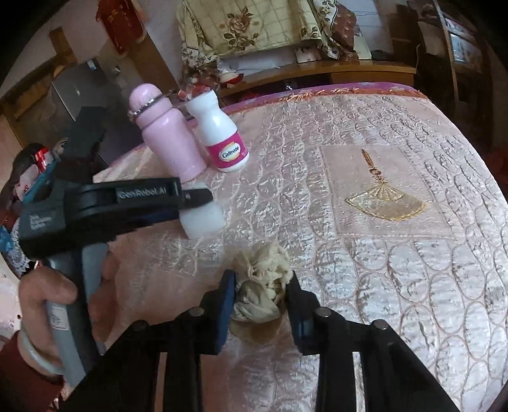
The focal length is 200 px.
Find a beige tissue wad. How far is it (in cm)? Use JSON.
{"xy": [263, 273], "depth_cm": 10.6}
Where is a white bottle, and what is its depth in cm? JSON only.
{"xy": [224, 145], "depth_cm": 22.3}
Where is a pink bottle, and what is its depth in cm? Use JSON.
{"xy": [168, 136], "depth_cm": 22.5}
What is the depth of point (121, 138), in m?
1.356
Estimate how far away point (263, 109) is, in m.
0.378
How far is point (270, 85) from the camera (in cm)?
102.9
